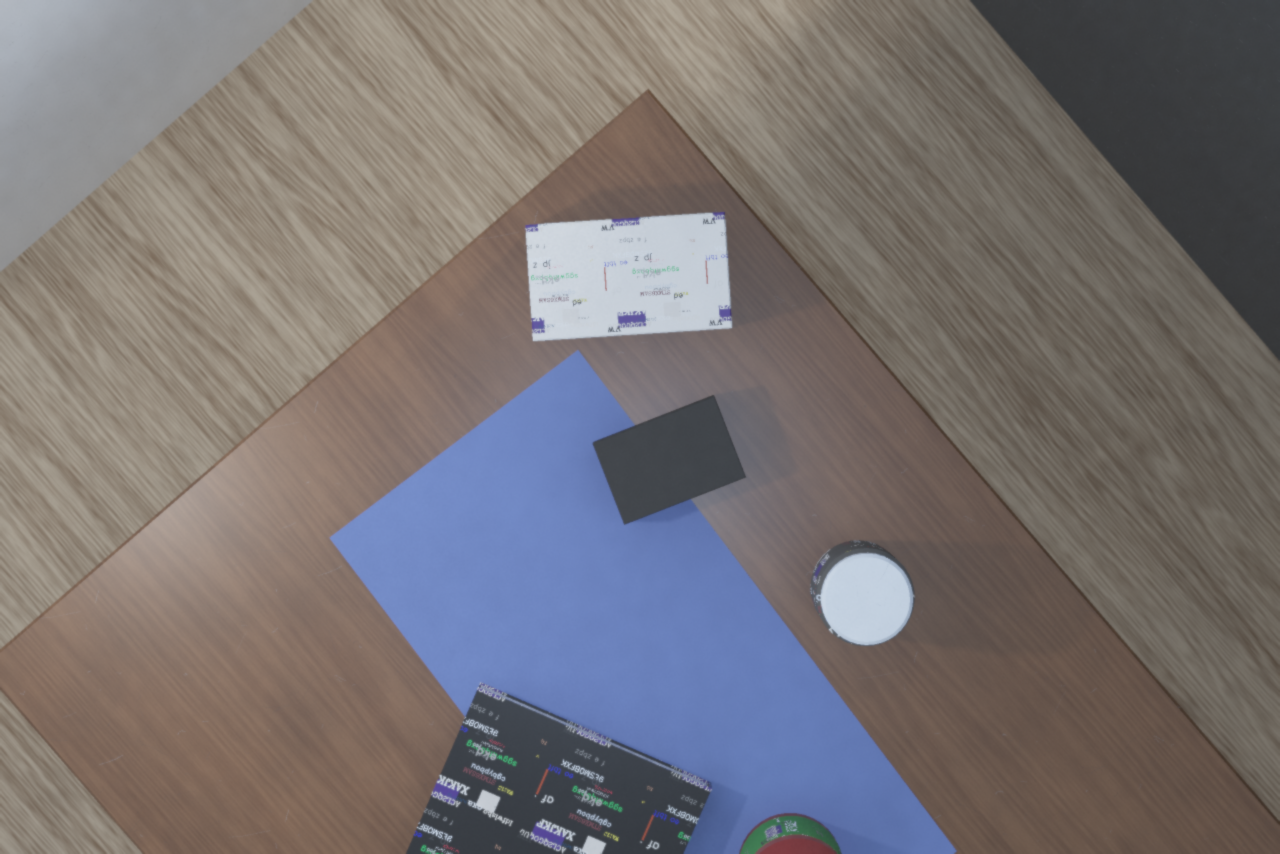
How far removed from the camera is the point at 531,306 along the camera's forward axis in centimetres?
220.4

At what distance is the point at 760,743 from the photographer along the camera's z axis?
2.283 meters

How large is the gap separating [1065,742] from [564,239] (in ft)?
1.509

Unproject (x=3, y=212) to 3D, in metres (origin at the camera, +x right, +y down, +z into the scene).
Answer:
(-0.510, -0.172, 2.842)

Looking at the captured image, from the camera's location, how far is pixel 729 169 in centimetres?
309.3

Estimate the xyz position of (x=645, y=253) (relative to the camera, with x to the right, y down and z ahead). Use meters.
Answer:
(0.003, -0.108, 2.203)

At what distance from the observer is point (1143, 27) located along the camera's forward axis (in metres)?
2.473

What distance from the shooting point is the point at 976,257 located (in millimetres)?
3094

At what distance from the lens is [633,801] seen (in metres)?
2.252

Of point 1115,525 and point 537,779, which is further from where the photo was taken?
point 1115,525

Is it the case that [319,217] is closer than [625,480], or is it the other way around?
[625,480]

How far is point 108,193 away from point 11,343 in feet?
0.513

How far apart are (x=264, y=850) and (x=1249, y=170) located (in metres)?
0.852

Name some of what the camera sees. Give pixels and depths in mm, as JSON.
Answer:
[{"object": "box", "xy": [628, 276], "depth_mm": 2203}]

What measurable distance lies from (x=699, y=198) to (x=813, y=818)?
40.5 cm

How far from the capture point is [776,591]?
7.485ft

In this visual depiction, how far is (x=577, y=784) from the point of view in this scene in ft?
7.389
